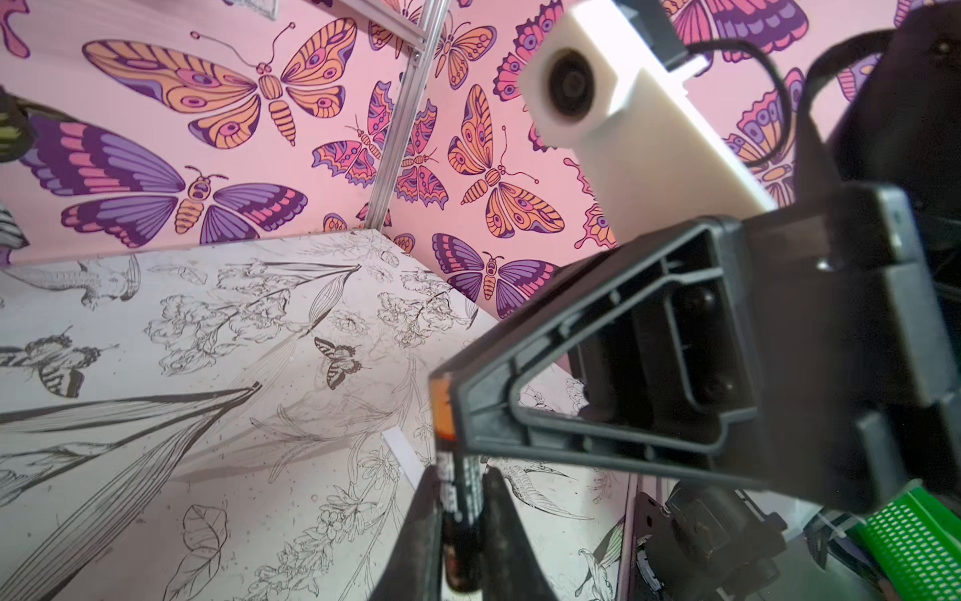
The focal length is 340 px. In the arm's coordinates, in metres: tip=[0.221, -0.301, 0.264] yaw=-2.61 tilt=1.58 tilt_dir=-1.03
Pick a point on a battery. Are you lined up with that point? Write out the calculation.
Battery: pixel (461, 515)
Spot straight below the gripper: (464, 485)
Gap right in the image ~ -0.006 m
Gap up in the image ~ -0.016 m
Image right, in the arm's axes = (cos(yaw), sin(yaw)) = (cos(-2.61), sin(-2.61)) = (-0.862, -0.507)
Image up, in the arm's axes = (-sin(yaw), cos(yaw)) = (0.507, -0.862)
Move = gap right * image right + gap up * image up = -0.006 * (-0.862, -0.507) + (-0.016) * (0.507, -0.862) = (-0.003, 0.017) m
Goal = tip + move = (0.221, -0.301) + (-0.003, 0.017) = (0.218, -0.284) m
Distance to move = sqrt((-0.003)**2 + 0.017**2) = 0.017 m
Lined up (within 0.02 m)? 0.017 < 0.02, so yes
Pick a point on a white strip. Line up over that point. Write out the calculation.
White strip: pixel (403, 455)
Spot straight below the gripper: (464, 485)
Gap right in the image ~ 0.022 m (as if seen from straight overhead; perspective puts the point's pixel left of the landing spot)
Gap up in the image ~ 0.210 m
Image right, in the arm's axes = (cos(yaw), sin(yaw)) = (cos(-2.61), sin(-2.61)) = (-0.862, -0.507)
Image up, in the arm's axes = (-sin(yaw), cos(yaw)) = (0.507, -0.862)
Move = gap right * image right + gap up * image up = 0.022 * (-0.862, -0.507) + 0.210 * (0.507, -0.862) = (0.088, -0.192) m
Goal = tip + move = (0.221, -0.301) + (0.088, -0.192) = (0.309, -0.493) m
Distance to move = sqrt(0.088**2 + (-0.192)**2) = 0.211 m
Already lined up (within 0.02 m)? 0.211 >= 0.02, so no
